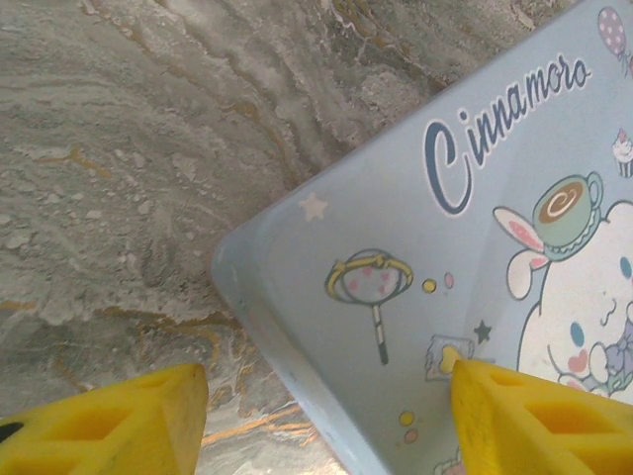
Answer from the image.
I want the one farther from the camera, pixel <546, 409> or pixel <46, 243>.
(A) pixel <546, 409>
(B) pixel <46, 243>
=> (B) pixel <46, 243>
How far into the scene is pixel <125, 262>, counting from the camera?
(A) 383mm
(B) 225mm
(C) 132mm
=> (C) 132mm
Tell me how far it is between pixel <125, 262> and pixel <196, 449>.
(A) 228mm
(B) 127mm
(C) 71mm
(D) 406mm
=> (C) 71mm
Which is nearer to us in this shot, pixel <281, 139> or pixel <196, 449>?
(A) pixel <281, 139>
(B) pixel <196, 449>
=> (B) pixel <196, 449>
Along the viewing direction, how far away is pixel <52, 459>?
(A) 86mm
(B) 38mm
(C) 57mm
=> (C) 57mm
